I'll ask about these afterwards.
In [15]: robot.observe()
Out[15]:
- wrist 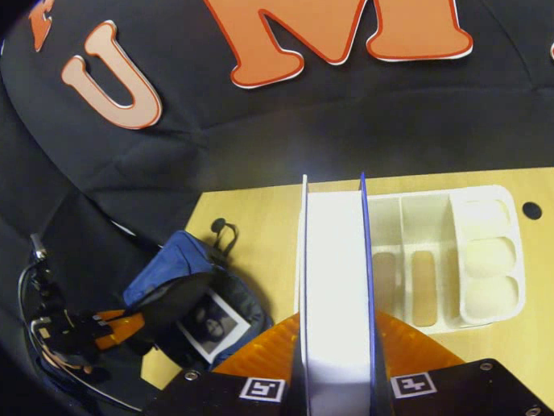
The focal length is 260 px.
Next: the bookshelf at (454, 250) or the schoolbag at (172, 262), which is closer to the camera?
The bookshelf
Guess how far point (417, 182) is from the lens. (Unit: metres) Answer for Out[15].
0.561 m
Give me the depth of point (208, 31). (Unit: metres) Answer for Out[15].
0.275 m
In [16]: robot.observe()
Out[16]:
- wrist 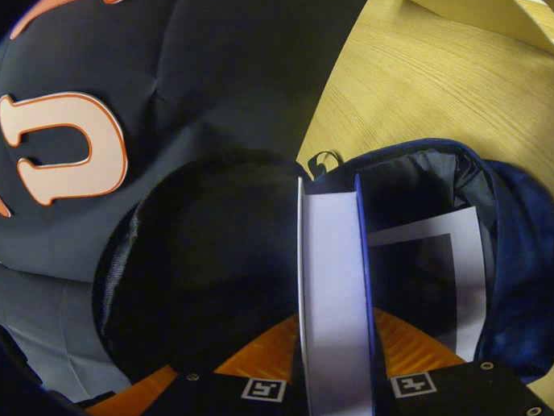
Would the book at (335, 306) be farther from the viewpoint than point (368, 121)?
No
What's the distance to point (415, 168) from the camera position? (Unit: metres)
0.197 m
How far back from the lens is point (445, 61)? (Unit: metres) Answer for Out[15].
0.237 m
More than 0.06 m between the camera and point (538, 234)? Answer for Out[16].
Yes
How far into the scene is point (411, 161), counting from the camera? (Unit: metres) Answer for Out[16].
0.197 m
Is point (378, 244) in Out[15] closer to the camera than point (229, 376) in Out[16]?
No
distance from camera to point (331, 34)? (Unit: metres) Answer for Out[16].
0.364 m
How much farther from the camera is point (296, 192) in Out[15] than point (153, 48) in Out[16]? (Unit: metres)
0.438 m
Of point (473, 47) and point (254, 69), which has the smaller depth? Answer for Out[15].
Point (473, 47)
